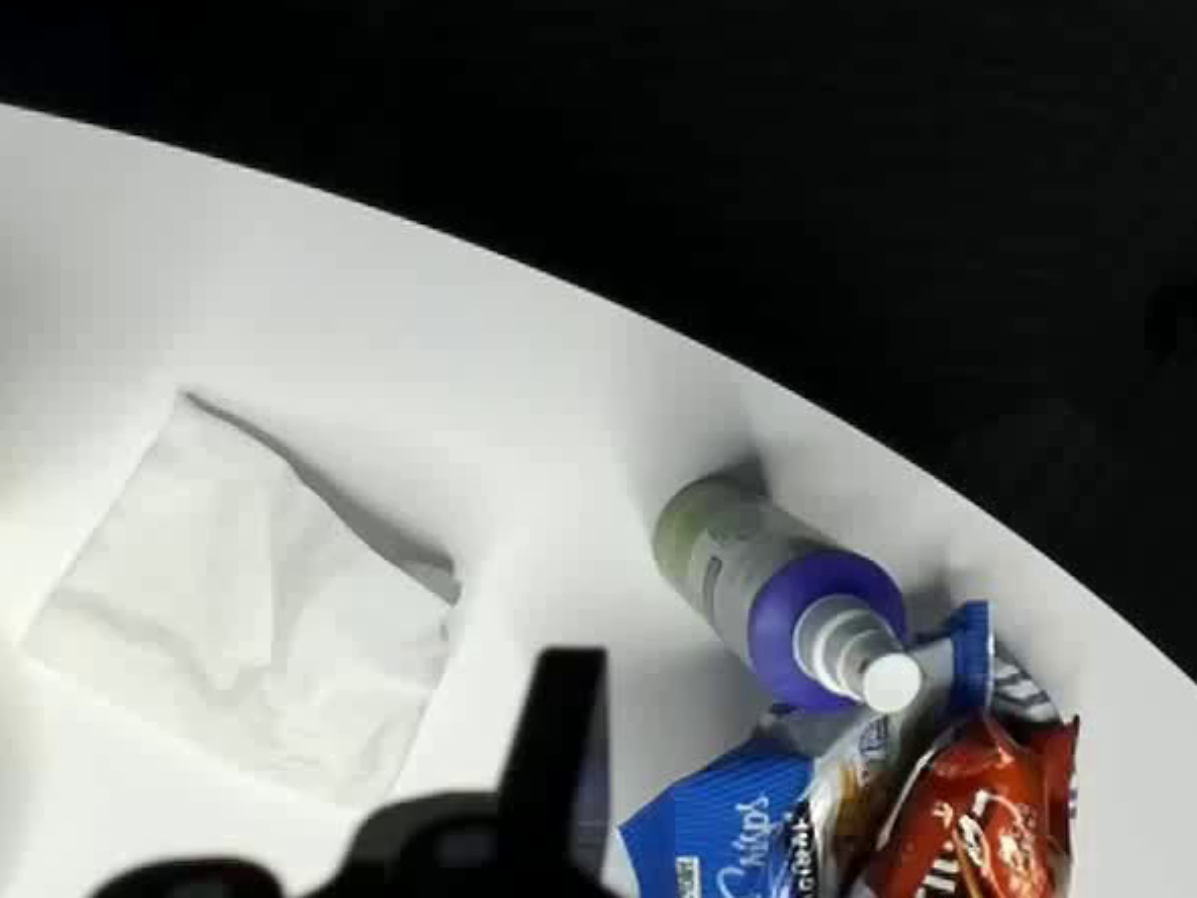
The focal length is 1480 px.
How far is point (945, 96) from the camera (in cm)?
140.2
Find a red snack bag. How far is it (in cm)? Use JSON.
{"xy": [963, 884], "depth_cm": 55.1}
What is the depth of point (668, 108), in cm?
134.0
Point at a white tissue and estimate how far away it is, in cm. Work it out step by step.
Pixel: (235, 621)
Edge pixels: (104, 521), (422, 714)
Size in the image = sqrt((422 - 104)^2 + (714 - 521)^2) = 372 px
True size ≈ 13.1 cm
Depth = focal length * true size / size in the image = 1480 * 13.1 / 372 = 52.1 cm
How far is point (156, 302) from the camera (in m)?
0.512
